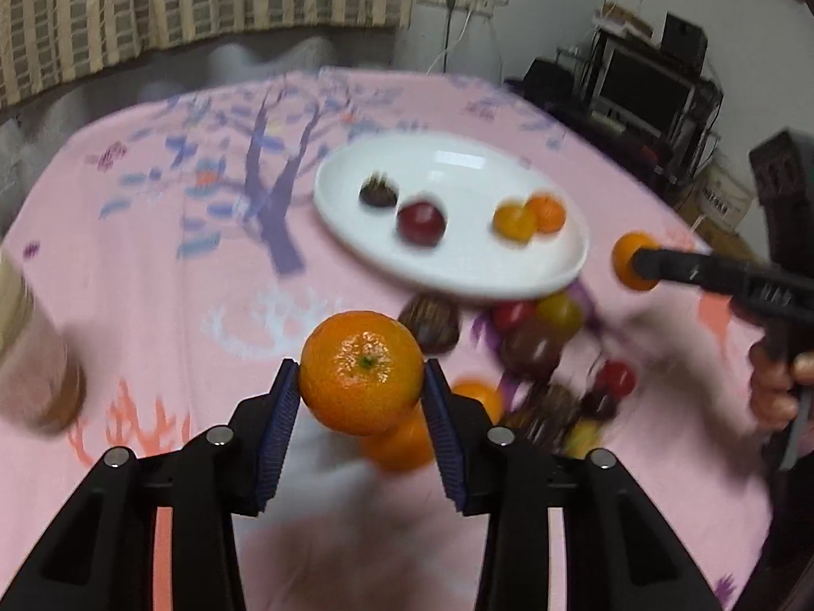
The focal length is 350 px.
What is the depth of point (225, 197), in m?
0.328
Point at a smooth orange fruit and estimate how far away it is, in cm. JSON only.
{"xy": [362, 364], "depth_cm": 10.5}
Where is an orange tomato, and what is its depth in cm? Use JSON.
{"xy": [547, 208], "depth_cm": 29.6}
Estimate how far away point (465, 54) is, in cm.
109.0
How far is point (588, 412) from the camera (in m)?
0.177
